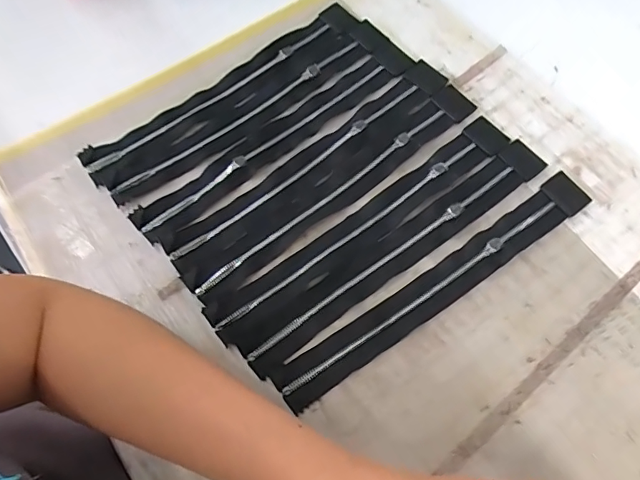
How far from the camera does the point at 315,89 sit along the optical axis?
0.442 metres

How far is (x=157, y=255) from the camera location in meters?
0.378

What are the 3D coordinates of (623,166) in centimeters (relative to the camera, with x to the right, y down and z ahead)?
(26.0, -6.3, 40.9)

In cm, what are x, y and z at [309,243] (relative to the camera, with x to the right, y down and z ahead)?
(-0.8, 0.3, 38.6)

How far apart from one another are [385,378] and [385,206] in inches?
5.43

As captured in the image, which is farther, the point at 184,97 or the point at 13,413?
the point at 184,97

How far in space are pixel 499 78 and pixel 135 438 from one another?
0.417m

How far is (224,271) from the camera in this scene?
371mm

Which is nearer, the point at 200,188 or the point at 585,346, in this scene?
the point at 585,346

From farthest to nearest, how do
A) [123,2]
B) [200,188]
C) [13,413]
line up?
[123,2]
[200,188]
[13,413]

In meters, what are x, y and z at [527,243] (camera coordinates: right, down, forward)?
(0.165, 0.003, 0.381)

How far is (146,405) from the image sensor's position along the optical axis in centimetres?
25.0

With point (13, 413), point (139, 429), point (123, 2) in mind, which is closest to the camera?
point (139, 429)

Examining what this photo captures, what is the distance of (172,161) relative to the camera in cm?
41.4

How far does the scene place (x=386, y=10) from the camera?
0.480m

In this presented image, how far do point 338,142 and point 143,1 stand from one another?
25.3 centimetres

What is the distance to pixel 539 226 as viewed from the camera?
15.21 inches

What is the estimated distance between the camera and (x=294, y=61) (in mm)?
451

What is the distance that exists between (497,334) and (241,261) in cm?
20.2

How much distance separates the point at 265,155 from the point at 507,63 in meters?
0.246

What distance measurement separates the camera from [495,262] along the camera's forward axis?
37.5cm

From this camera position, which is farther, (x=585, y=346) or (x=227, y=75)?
(x=227, y=75)

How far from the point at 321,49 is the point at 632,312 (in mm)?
344
